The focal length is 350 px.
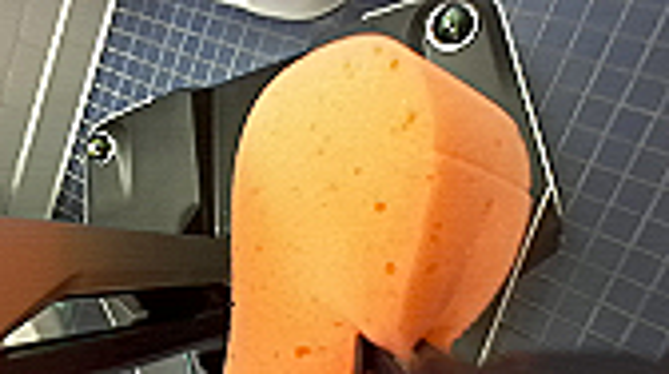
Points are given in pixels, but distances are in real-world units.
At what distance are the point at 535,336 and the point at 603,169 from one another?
0.298 metres

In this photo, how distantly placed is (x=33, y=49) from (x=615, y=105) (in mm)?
1239

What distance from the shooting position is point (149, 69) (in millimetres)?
879

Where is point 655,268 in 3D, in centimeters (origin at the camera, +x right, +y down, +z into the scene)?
(50.7, 12.1, 52.9)

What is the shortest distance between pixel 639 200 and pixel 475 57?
391 mm

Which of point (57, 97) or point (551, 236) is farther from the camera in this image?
point (57, 97)

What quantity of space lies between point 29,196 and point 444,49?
3.675 feet

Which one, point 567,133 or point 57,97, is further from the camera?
point 57,97

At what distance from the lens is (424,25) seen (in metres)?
0.407

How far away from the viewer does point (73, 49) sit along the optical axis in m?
0.920

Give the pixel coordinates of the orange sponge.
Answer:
(380, 200)

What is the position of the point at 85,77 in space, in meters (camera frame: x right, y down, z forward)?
(-0.669, -0.315, 0.965)

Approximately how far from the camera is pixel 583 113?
0.560 meters

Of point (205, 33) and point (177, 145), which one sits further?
point (205, 33)

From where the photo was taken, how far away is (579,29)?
0.558 meters

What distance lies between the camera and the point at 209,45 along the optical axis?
2.687 feet

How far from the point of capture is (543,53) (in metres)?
0.581

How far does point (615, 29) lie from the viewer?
54.5 centimetres
